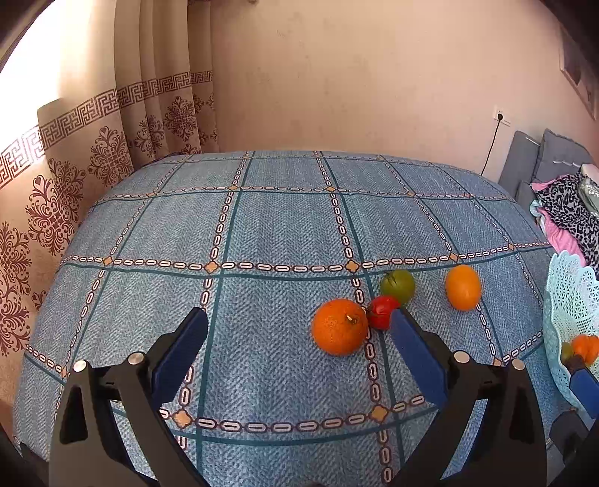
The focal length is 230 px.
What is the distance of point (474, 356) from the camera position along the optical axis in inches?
5.39

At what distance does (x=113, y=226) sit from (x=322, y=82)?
94.7cm

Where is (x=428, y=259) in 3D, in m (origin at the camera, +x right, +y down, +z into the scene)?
(0.138, 0.014, 0.215)

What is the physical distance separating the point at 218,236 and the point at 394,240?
0.18m

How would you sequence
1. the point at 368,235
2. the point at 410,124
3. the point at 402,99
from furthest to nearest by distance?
the point at 410,124 → the point at 402,99 → the point at 368,235

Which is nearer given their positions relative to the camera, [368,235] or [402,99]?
[368,235]

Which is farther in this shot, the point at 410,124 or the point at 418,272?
the point at 410,124

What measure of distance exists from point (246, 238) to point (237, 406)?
0.489ft

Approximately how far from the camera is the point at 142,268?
18.4 centimetres

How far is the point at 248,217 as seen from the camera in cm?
24.1

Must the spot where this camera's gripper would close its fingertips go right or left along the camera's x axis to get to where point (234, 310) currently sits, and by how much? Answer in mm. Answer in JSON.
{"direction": "left", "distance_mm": 47}

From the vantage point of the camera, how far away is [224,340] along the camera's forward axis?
148 mm

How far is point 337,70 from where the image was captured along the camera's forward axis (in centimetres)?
75.6

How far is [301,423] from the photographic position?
113mm

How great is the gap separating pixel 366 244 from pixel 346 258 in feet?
0.10

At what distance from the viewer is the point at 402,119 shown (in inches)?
35.07

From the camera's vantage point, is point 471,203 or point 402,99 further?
point 402,99

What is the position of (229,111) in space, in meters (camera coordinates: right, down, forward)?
(-0.301, -0.602, 0.874)

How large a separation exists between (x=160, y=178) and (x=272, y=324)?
1.005ft

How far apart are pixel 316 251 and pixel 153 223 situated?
0.19 meters

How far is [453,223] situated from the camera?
260mm

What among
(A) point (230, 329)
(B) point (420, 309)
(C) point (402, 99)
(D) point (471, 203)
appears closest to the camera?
(A) point (230, 329)

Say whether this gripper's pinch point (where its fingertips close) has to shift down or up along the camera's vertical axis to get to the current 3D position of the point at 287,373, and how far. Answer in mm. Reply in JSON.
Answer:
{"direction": "down", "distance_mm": 50}

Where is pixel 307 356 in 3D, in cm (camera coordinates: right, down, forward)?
(0.8, 7.7, 14.7)

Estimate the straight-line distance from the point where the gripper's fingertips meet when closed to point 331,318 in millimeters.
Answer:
26

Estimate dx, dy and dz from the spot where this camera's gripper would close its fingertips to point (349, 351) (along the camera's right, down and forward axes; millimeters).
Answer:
(35, 34, 7)

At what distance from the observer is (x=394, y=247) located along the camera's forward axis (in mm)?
223
